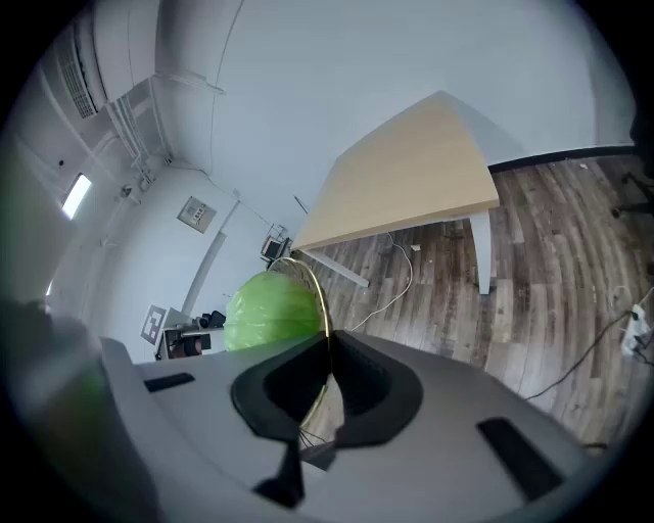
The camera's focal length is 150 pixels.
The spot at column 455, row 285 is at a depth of 0.76 m.
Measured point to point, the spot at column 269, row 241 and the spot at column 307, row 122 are 1.90 m apart.
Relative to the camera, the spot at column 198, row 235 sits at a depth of 2.04 m.
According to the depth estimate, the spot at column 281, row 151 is 1.39 m from the camera.
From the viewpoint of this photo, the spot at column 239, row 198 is 2.36 m away.
